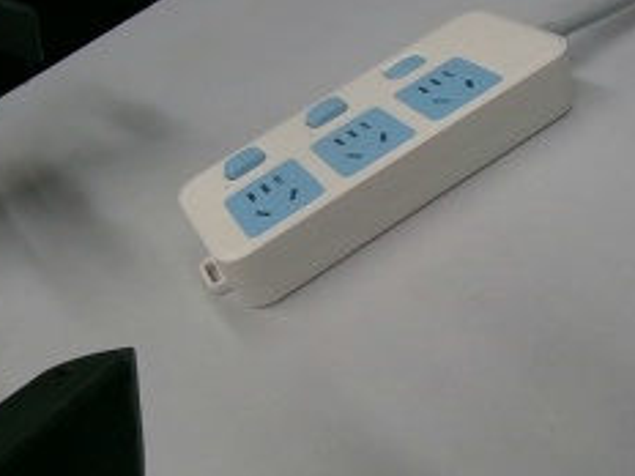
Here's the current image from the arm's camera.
The distance from the camera to the power strip seen at <381, 146> comes out to 22.9 cm.
